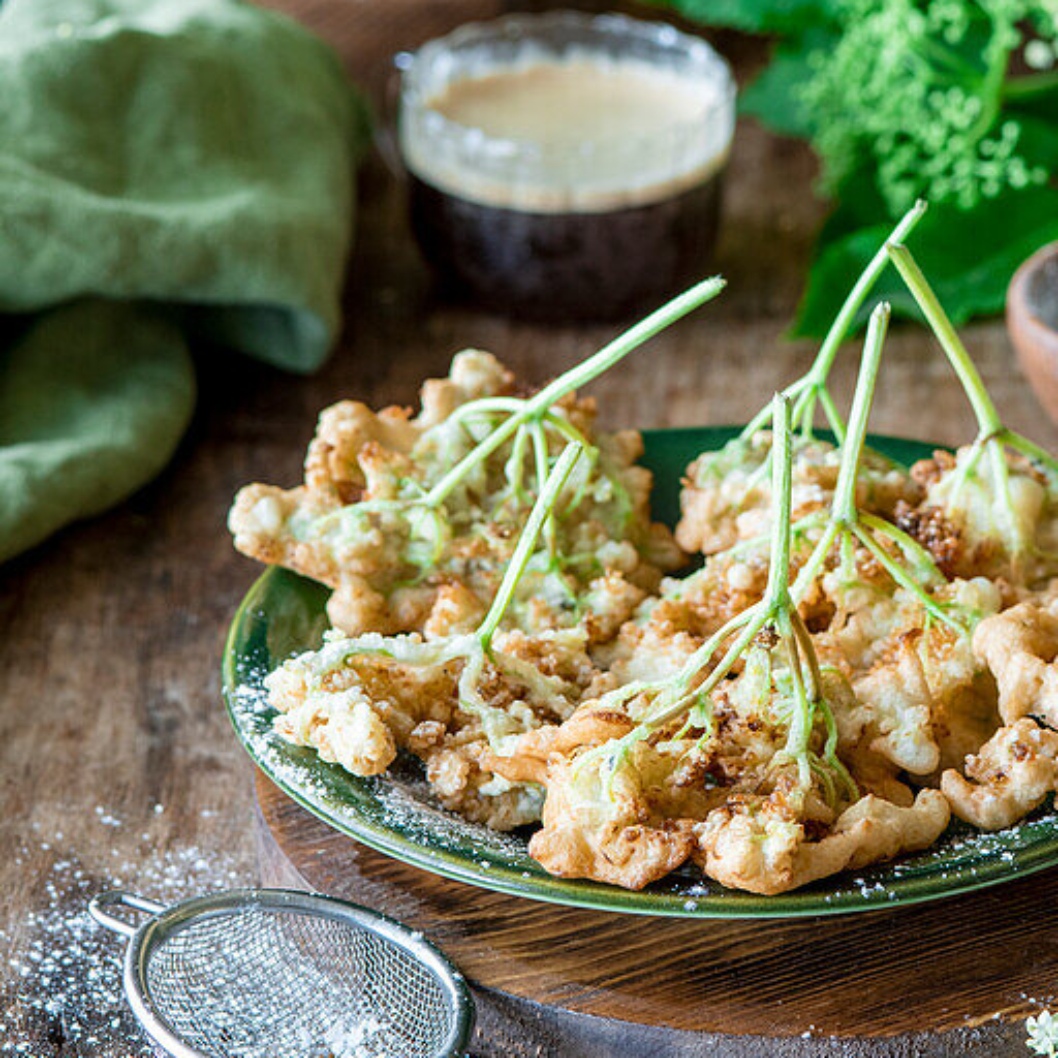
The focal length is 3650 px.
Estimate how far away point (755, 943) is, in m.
0.696
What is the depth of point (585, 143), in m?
0.970
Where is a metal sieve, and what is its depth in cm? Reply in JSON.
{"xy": [410, 1036], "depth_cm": 68.6}
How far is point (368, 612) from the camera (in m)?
0.727
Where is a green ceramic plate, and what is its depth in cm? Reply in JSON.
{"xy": [511, 858], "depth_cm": 66.9}
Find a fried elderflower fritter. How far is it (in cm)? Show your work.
Location: (728, 747)
Opposite edges: (602, 879), (860, 410)
Apparent span = √((860 − 602)² + (879 − 410)²) = 535 px
Real span ≈ 9.9 cm
Depth = focal length × real span ÷ apparent span = 3650 × 9.9 ÷ 535 = 67.5 cm
